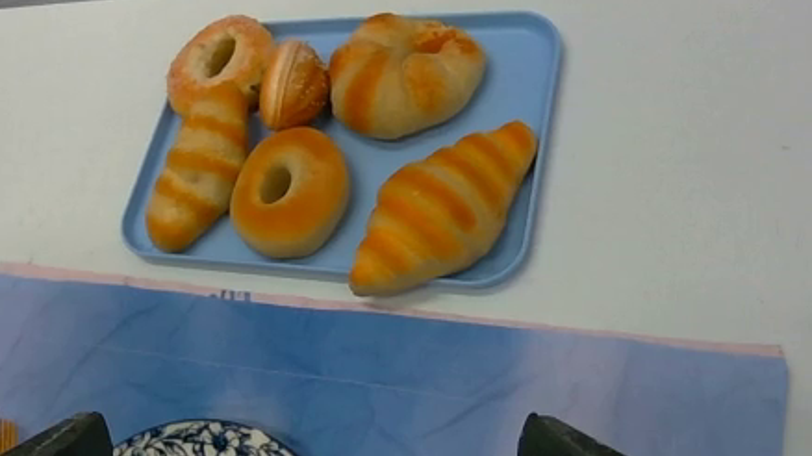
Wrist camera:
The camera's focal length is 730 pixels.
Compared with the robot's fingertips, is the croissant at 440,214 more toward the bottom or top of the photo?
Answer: top
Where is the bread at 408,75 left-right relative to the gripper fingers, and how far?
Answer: 6.5 cm to the right
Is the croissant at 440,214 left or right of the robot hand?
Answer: right
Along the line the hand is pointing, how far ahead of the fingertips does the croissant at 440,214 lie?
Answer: 25.1 cm
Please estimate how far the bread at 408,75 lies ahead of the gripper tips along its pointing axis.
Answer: 36.9 cm
